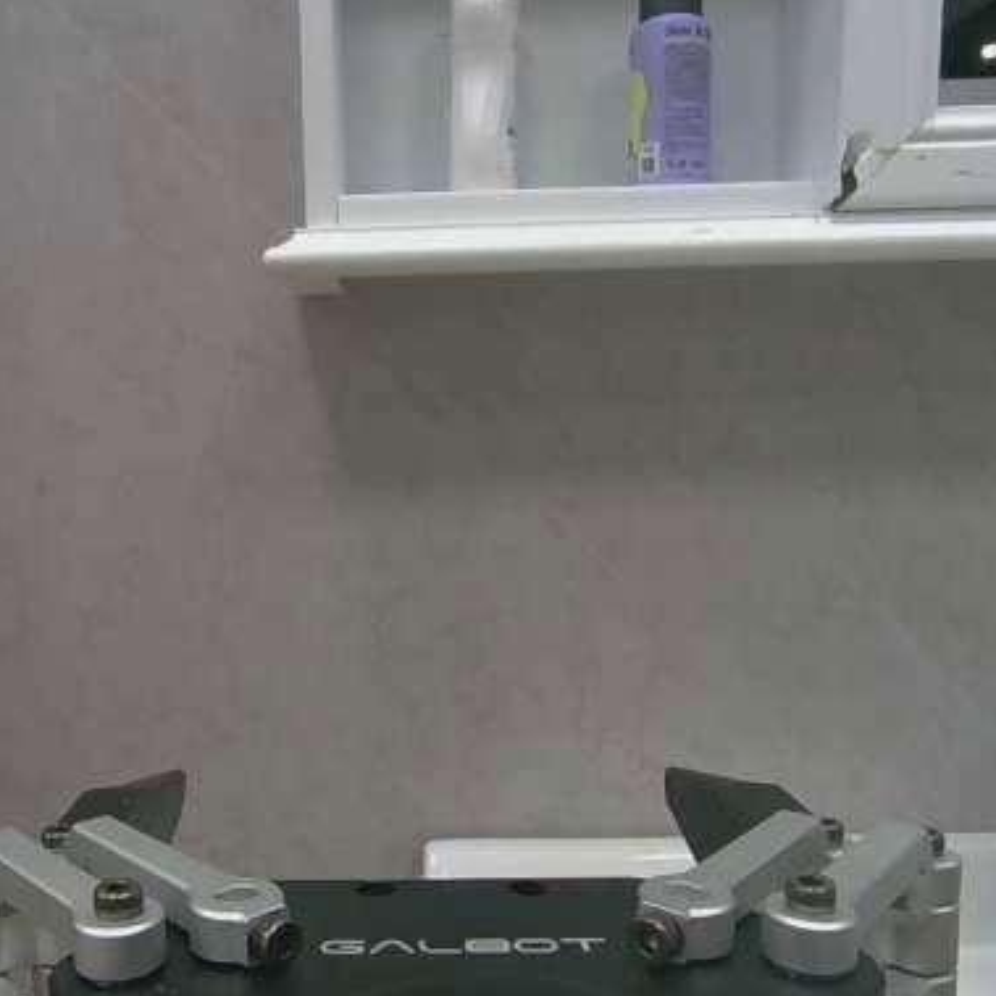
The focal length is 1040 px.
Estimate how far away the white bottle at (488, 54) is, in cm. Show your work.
Actual size: about 3.5 cm
Endpoints: (454, 54), (517, 55)
Size in the image = sqrt((517 - 454)^2 + (55 - 54)^2) = 63 px
Depth = focal length * actual size / size in the image = 1040 * 3.5 / 63 = 57.8 cm
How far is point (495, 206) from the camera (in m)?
0.55
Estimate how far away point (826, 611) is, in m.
0.67
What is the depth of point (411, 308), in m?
0.66
